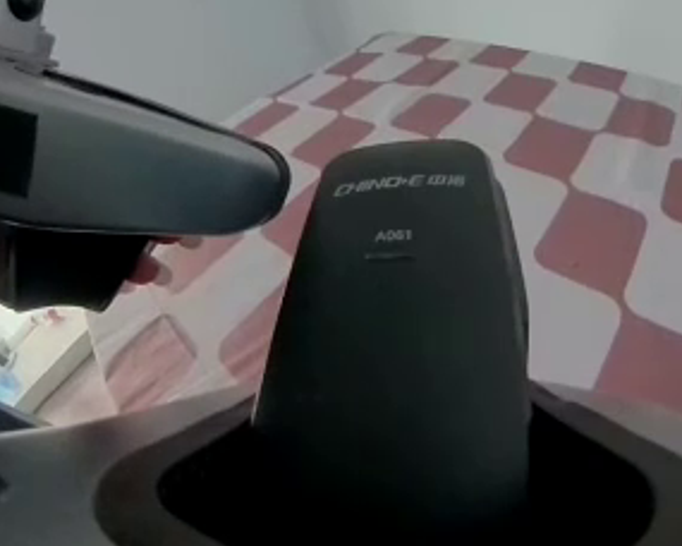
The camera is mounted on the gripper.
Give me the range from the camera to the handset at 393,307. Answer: 85 mm.
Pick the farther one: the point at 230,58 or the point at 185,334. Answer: The point at 230,58.
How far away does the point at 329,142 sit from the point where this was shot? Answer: 375 mm.
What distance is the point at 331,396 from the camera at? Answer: 82 mm.
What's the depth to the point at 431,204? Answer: 94 mm.
